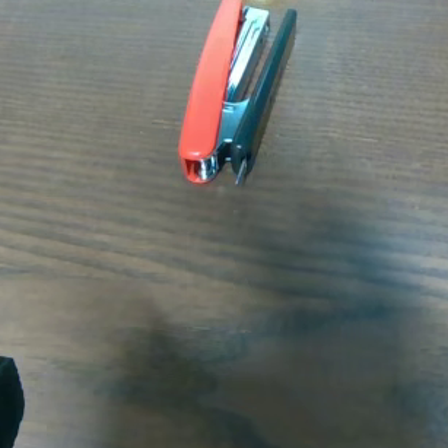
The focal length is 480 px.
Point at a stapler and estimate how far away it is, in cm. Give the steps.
Pixel: (225, 114)
Opposite edges: (194, 80), (271, 105)
Size in the image = √((271 - 194)² + (105 - 80)²) = 81 px
Physical size ≈ 3.7 cm
Distance = focal length × physical size / size in the image = 480 × 3.7 / 81 = 21.9 cm
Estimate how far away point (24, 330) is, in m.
0.183
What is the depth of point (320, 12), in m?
0.258
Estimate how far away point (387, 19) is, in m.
0.253
